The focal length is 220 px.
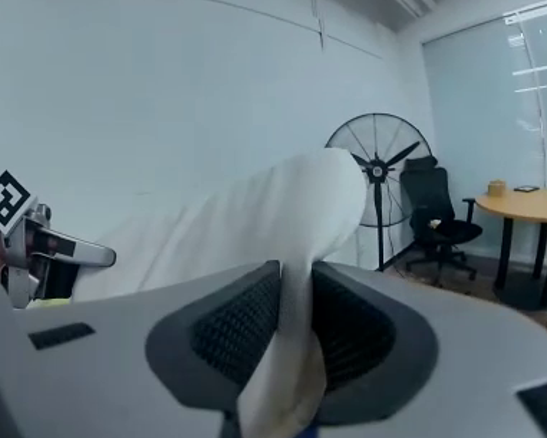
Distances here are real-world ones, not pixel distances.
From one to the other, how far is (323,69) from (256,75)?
1.975 ft

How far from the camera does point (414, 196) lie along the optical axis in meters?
1.958

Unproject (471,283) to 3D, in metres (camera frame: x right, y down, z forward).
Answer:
(1.705, 0.686, 1.519)

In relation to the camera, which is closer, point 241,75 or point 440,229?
point 241,75

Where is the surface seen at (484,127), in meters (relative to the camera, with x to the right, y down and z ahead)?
(2.065, -0.770, 1.417)

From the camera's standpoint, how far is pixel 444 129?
178.7 centimetres

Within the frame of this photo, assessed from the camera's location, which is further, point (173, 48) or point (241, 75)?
point (241, 75)

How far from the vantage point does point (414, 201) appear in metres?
1.954

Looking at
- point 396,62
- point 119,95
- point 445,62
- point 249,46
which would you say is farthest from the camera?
point 396,62

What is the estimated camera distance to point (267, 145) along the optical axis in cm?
123.6

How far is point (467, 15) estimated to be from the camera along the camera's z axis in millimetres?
1031

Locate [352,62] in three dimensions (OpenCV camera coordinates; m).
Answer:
(0.680, -1.333, 1.473)

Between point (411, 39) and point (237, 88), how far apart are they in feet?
7.558

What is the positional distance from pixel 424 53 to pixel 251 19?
6.744ft

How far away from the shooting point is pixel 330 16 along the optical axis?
128.2cm

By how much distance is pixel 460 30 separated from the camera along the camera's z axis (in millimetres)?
1185

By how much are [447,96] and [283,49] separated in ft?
6.133

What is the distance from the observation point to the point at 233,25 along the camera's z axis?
37.79 inches

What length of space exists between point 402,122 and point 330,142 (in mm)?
518

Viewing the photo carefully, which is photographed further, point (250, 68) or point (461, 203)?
point (461, 203)

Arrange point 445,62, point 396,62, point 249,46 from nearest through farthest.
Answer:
point 249,46
point 445,62
point 396,62

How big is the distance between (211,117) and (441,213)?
2247 millimetres

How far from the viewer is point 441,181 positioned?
1883mm
